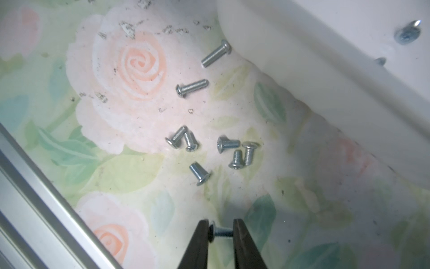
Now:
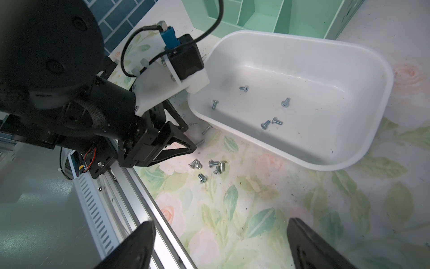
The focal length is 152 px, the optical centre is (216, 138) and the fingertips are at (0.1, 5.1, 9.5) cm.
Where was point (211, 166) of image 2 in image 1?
[222, 149]
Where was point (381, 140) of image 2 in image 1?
out of view
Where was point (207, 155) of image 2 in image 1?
[212, 120]
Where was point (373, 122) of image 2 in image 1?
out of view
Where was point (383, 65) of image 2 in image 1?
out of view
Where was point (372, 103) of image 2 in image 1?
out of view
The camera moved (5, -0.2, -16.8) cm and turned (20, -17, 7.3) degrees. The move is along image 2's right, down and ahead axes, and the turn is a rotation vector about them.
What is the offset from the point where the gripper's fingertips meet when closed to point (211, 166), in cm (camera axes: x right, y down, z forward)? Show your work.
Same point in image 1: (222, 149)
Lens distortion: small
Without the rotation = (222, 149) rotated by (-20, 17, -7.3) degrees = (278, 205)
Parallax in x = 278 - 211 = 67 px
Pixels from centre = 278 - 216 = 62 px
Depth = (focal length * move right - pixels from centre * move ahead) / parallax = (152 * 5 - 62 * (-16.8)) / 67 = (760 - (-1041.6)) / 67 = 1801.6 / 67 = 26.9 cm
Right of the camera ~ -0.9 cm
Down from the camera ~ 4.6 cm
Offset = (right, down, depth) - fingertips = (-0.9, 4.6, 26.9) - (0.1, 5.1, 9.5) = (-1.0, -0.5, 17.4) cm
Is that point where the fingertips would close? no
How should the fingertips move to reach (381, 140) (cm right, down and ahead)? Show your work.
Same point in image 1: out of view, so can't triangulate
Depth by eye ~ 20.6 cm
Right of the camera ~ 22.6 cm
Down from the camera ~ 0.2 cm
Offset = (right, down, depth) - fingertips = (22.6, 0.2, 20.6) - (0.1, 5.1, 9.5) = (22.5, -4.9, 11.1) cm
Is that point where the fingertips would close? no
